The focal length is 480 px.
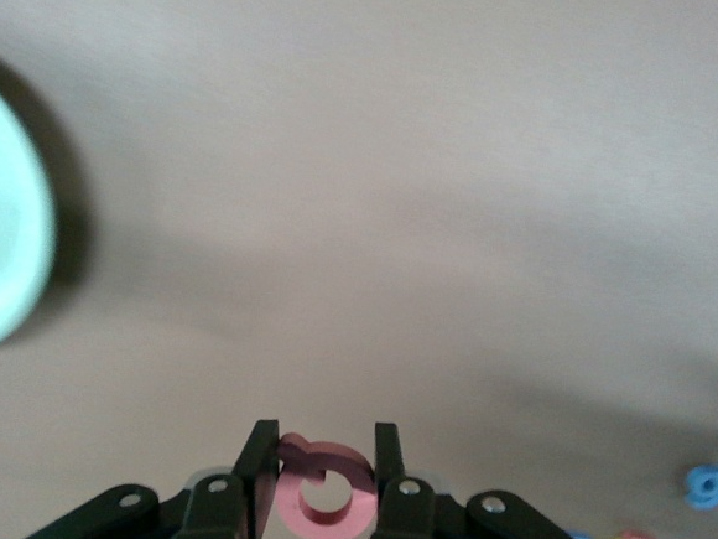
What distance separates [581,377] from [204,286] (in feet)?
0.86

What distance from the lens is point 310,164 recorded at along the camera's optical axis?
0.29m

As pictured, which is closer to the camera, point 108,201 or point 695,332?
point 108,201

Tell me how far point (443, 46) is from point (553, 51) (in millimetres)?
63

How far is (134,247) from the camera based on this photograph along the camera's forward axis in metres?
0.30

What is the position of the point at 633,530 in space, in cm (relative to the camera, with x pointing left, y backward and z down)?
(-21.5, -37.0, 20.5)

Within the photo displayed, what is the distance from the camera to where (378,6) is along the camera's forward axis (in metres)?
0.27

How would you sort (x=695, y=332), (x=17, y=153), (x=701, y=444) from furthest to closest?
(x=701, y=444), (x=695, y=332), (x=17, y=153)

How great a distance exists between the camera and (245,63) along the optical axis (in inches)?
10.69

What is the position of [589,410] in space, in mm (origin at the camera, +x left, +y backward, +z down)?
(-165, -339, 101)

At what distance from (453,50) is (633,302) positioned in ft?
0.65

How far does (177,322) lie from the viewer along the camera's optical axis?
31.4 centimetres

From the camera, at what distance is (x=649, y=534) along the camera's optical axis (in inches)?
14.62

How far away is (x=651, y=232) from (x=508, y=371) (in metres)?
0.13

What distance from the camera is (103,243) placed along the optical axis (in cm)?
29.8

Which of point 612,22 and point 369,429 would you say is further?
point 369,429

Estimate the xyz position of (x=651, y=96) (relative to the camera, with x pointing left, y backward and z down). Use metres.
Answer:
(-0.170, -0.280, -0.101)

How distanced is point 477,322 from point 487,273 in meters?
0.03

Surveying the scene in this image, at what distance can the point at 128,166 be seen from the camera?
0.28 meters

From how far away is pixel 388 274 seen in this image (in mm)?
308

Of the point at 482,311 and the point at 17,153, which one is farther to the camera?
the point at 482,311

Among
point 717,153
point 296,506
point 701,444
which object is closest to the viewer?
point 296,506

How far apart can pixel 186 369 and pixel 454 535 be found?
259 millimetres
